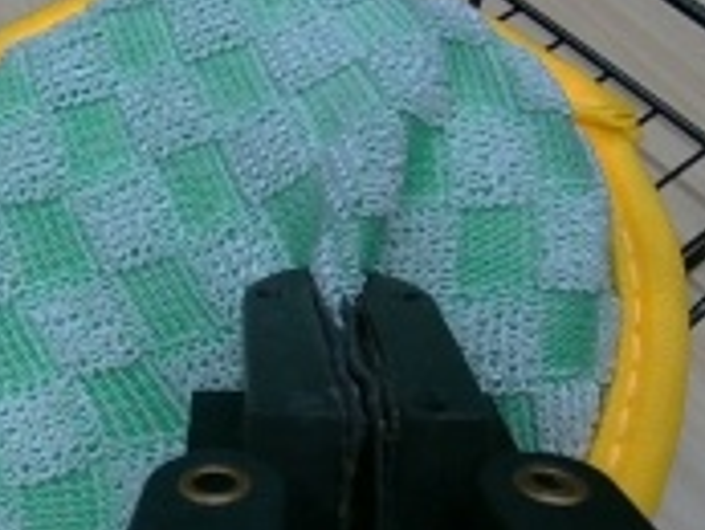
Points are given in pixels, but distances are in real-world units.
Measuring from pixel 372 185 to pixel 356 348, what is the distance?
3.8 cm

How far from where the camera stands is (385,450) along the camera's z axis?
0.260 ft

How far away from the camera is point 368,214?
0.413ft

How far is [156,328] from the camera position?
12.8 cm

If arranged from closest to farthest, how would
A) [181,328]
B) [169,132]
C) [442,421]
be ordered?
[442,421] < [181,328] < [169,132]

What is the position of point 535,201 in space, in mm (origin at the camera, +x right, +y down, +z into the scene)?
(28, -10, 142)

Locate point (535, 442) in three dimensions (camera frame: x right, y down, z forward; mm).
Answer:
(25, 25, 127)

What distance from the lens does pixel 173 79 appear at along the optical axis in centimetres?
15.6

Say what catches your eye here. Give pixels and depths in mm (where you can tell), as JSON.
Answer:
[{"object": "potholder", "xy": [205, 209], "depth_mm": 136}, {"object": "wire rack", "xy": [694, 63]}]

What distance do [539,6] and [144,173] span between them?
23.2 cm

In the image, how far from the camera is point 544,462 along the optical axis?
0.075 meters

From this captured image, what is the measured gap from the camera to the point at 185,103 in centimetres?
15.1

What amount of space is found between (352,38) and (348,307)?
63 mm

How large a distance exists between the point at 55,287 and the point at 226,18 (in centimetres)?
6.0

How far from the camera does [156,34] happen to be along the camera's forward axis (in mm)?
162

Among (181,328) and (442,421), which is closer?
(442,421)

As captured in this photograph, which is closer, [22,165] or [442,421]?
[442,421]

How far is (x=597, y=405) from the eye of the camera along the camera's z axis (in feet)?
0.443
